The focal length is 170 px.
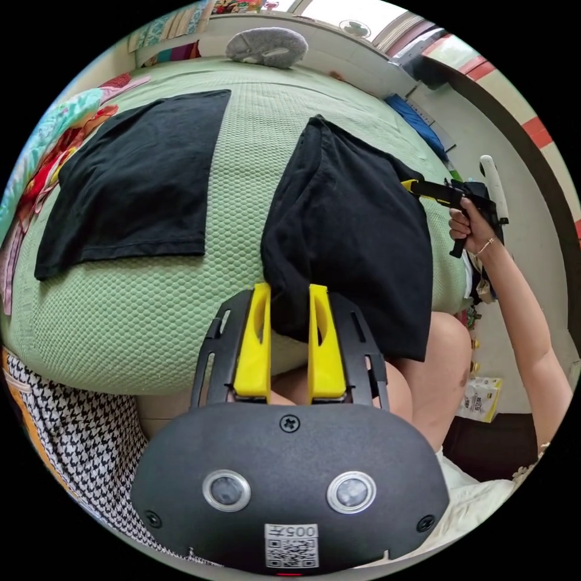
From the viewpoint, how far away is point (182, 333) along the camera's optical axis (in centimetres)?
15.7

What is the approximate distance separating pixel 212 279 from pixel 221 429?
15.9cm

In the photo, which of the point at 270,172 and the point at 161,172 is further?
the point at 270,172

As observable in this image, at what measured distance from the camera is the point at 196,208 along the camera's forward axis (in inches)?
6.44

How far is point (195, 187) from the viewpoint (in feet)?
0.52

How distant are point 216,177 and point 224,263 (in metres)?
0.12

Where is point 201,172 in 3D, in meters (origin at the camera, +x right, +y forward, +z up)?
(-0.115, 0.160, 0.150)

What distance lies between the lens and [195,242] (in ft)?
0.53

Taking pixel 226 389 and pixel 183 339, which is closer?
pixel 226 389

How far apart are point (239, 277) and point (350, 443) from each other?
17.8 centimetres

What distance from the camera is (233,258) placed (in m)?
0.18

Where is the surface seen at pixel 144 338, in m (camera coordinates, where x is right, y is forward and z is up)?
(-0.161, 0.138, -0.047)

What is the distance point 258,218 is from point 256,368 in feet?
0.59

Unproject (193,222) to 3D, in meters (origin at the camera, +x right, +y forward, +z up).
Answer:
(-0.113, 0.163, 0.081)

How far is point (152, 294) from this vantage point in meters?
0.14

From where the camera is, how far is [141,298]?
0.14 metres

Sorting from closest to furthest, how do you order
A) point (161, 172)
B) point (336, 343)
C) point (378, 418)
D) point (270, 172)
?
1. point (378, 418)
2. point (336, 343)
3. point (161, 172)
4. point (270, 172)

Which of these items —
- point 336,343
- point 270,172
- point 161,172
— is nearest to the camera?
point 336,343

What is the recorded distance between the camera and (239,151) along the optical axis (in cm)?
19.0

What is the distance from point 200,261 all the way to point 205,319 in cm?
6.4

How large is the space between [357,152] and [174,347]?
423 millimetres

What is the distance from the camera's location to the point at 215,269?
0.18 meters

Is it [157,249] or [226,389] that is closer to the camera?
[226,389]
